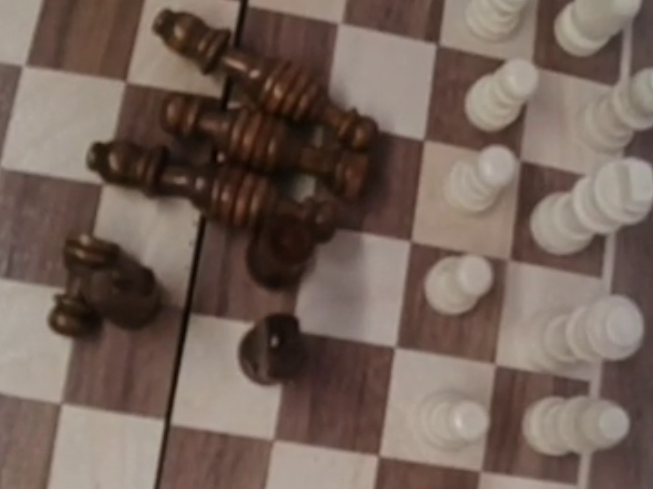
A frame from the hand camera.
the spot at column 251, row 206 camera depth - 24.3 cm
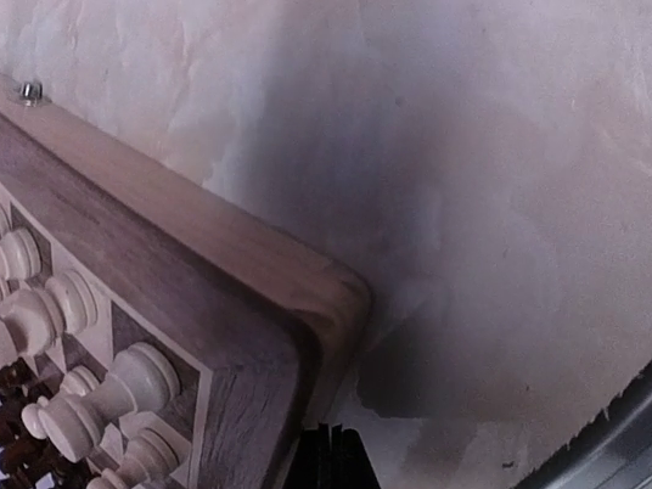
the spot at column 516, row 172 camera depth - 6.7 cm
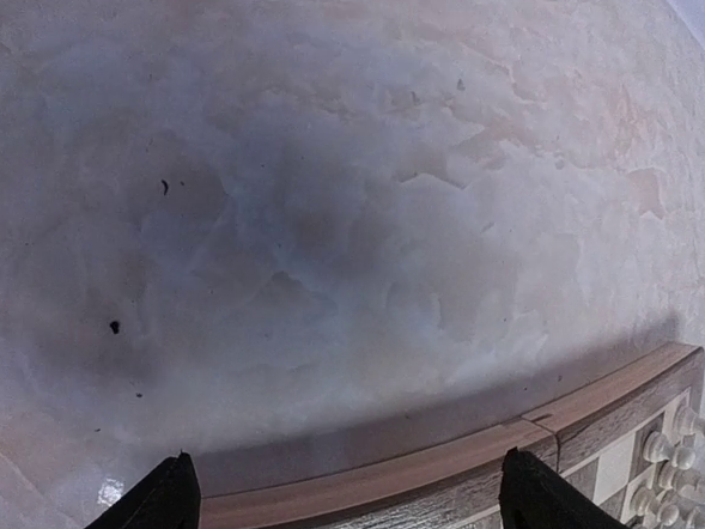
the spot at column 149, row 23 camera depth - 11.3 cm
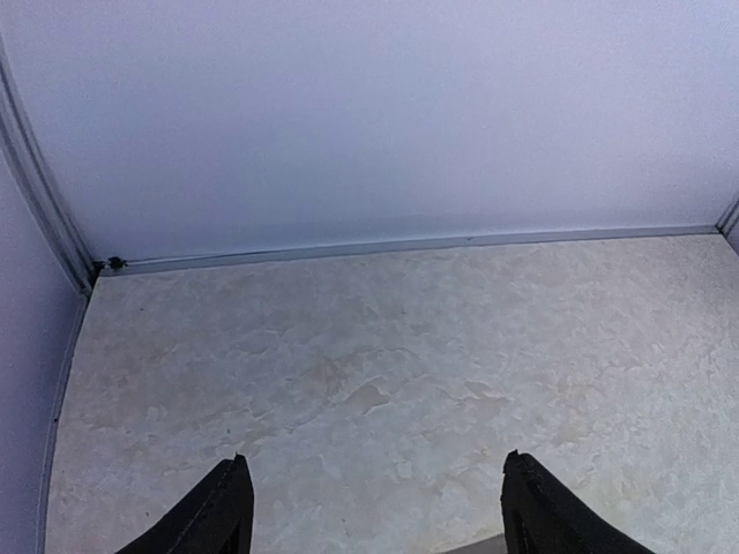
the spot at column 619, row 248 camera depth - 55.7 cm
